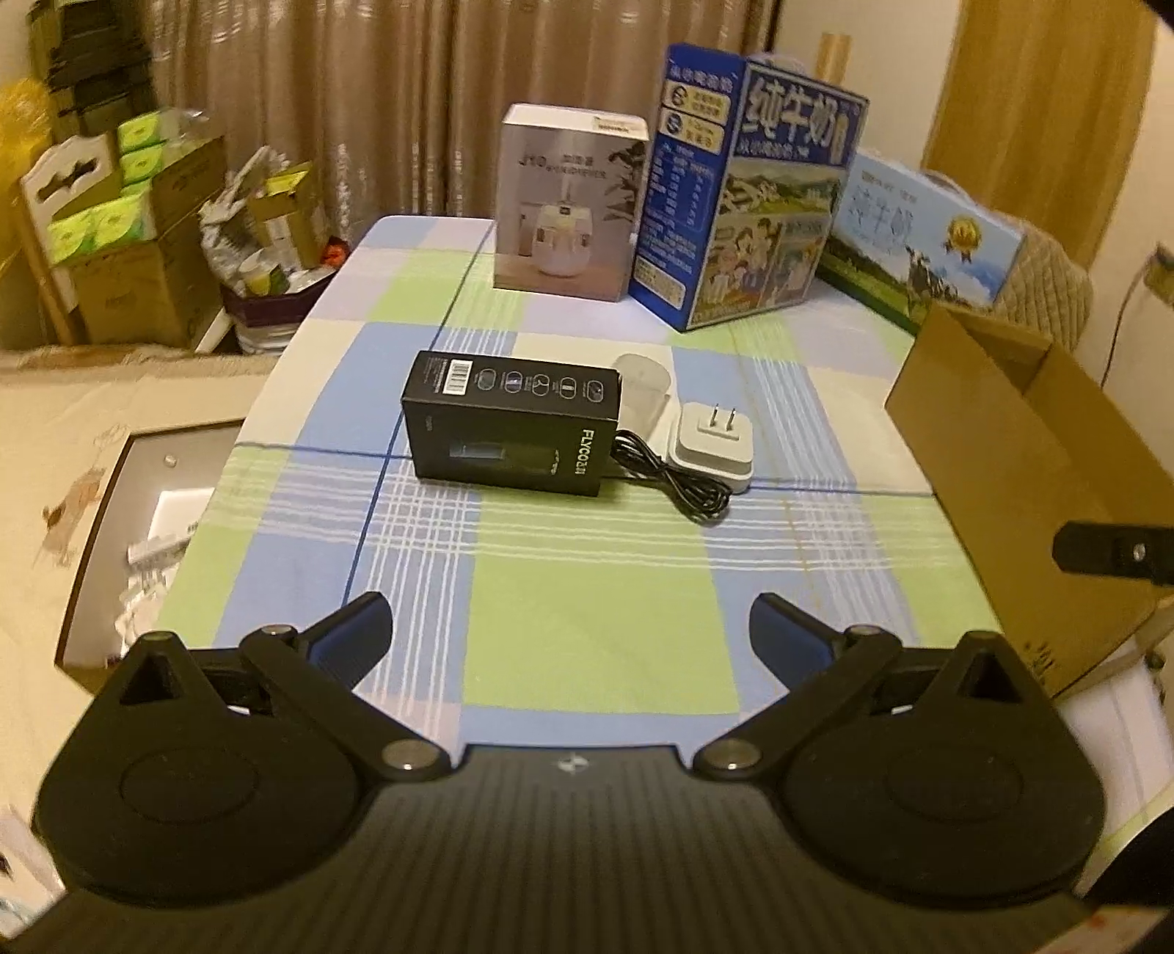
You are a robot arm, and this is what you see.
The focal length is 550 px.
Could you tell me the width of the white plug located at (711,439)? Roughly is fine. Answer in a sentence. The span of the white plug located at (711,439) from edge to edge is 6 centimeters.
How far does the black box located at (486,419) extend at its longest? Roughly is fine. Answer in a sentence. A ruler laid along the black box located at (486,419) would read about 12 centimeters.
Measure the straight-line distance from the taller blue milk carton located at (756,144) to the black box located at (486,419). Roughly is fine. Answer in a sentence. Going straight from the taller blue milk carton located at (756,144) to the black box located at (486,419) covers 34 centimeters.
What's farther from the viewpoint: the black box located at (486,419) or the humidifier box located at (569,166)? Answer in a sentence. In terms of distance to the camera, between the black box located at (486,419) and the humidifier box located at (569,166) the larger belongs to the humidifier box.
